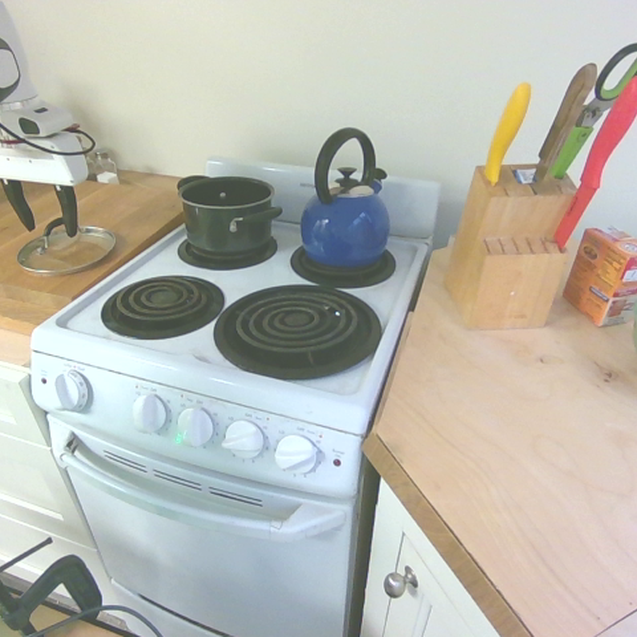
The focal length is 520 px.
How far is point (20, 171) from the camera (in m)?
0.827
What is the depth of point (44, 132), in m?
0.752
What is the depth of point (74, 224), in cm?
88.1
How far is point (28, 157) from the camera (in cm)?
80.6
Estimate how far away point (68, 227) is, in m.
0.868
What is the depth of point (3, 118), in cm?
75.3
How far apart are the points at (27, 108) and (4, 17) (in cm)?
11.5
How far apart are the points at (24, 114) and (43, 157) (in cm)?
6.5
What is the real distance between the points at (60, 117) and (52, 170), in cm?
8.1
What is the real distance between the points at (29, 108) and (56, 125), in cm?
4.9
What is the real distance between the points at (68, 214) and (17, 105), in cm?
17.4
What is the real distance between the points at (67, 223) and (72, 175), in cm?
10.0
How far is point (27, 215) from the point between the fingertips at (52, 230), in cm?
4.8
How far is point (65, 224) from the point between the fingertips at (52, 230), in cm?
5.1
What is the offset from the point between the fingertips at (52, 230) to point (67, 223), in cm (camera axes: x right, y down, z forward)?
4.1, -0.5, -3.7
